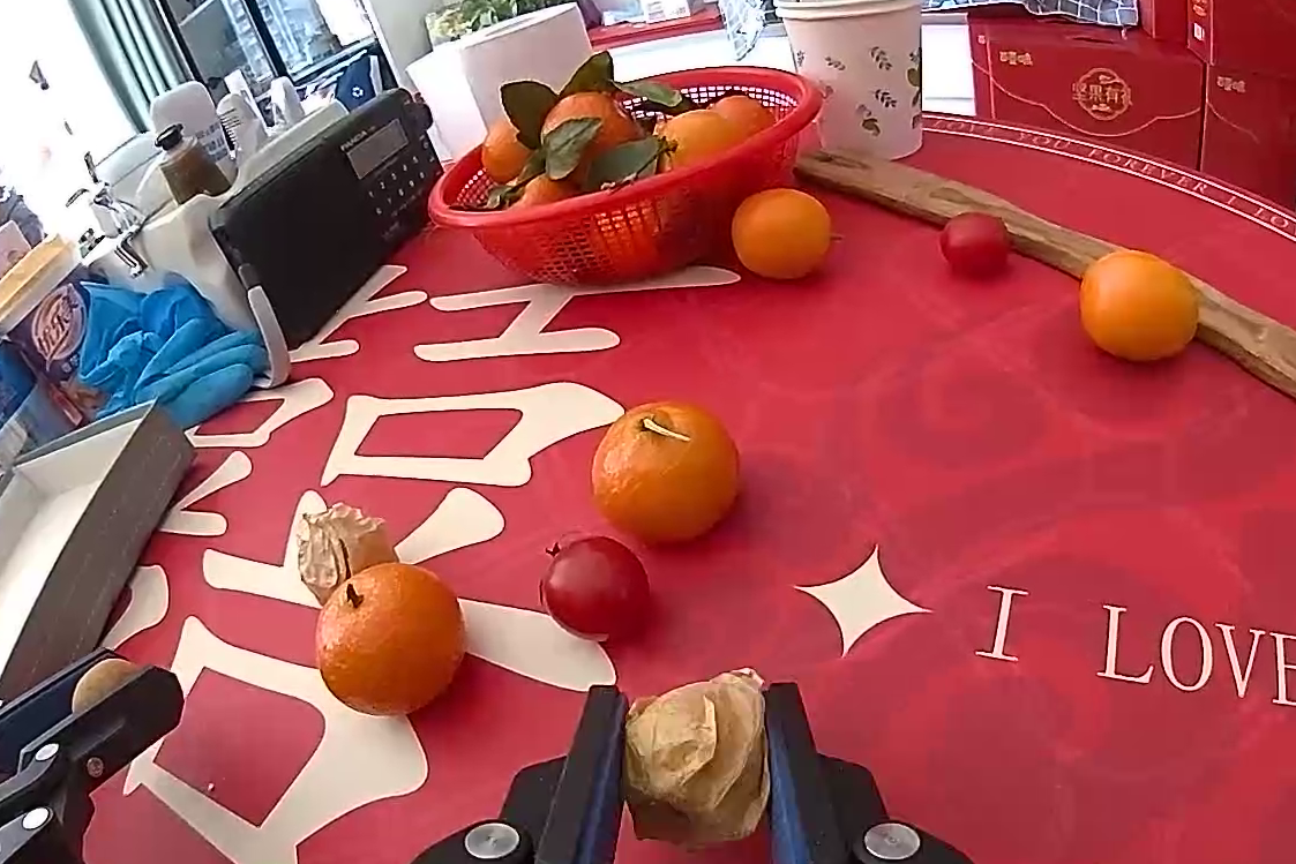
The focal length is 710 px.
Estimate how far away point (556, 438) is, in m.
0.215
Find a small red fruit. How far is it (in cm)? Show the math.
Pixel: (593, 590)
Endpoints: (540, 588), (649, 588)
Size in pixels = 649 - 540 = 109 px
True size ≈ 2.4 cm
Distance = focal length × true size / size in pixels = 710 × 2.4 / 109 = 15.6 cm
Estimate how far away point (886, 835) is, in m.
0.078
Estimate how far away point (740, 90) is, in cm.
29.7
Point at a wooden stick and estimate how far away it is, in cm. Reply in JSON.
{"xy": [1260, 345], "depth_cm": 16.0}
